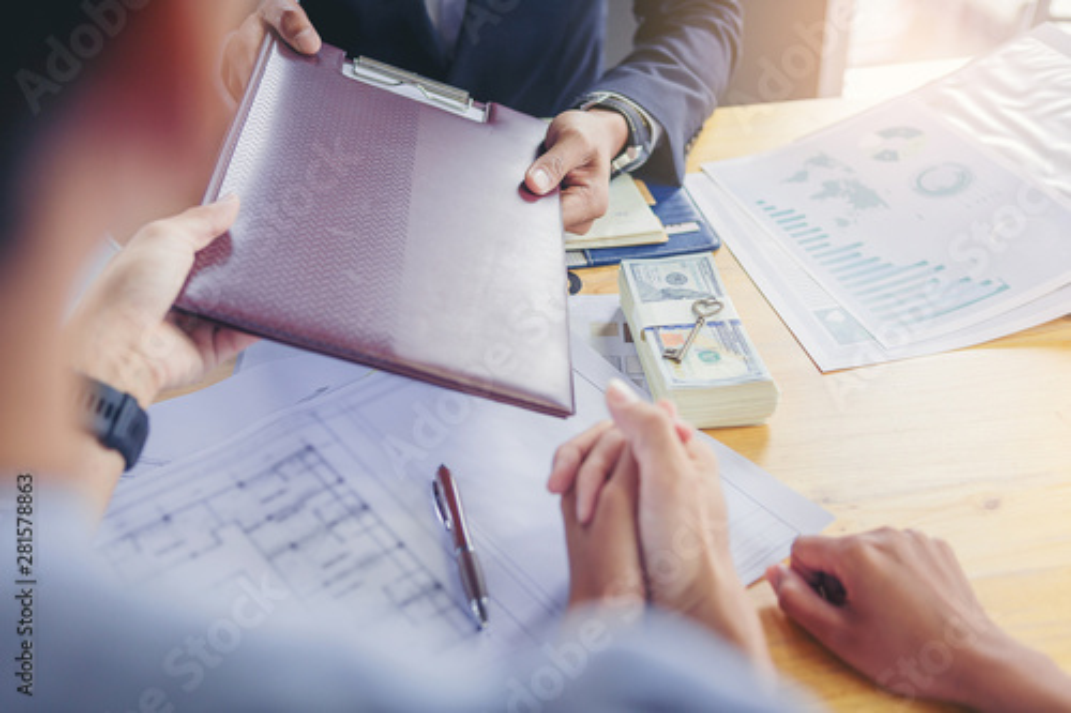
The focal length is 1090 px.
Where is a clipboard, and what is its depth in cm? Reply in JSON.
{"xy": [388, 230], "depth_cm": 69.4}
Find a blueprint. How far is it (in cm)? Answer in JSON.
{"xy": [380, 506], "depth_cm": 65.8}
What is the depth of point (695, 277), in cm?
82.0
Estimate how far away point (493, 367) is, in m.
0.640
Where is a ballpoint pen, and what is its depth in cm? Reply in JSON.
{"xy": [461, 542], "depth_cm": 62.9}
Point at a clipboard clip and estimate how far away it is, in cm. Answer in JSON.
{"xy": [416, 86], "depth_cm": 84.4}
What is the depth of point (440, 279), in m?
0.678
